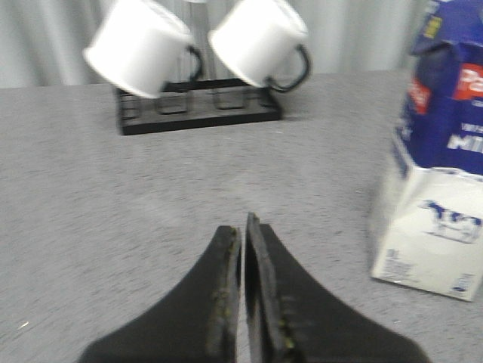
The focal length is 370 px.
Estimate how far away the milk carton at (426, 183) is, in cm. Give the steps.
Actual size ≈ 20.0 cm
Opposite edges: (426, 17), (426, 290)
Size in the image = 290 - 17 = 273 px
Distance = focal length × actual size / size in the image = 370 × 20.0 / 273 = 27.1 cm
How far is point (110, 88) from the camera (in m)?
0.61
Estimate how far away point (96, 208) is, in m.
0.37
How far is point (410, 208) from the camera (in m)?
0.25
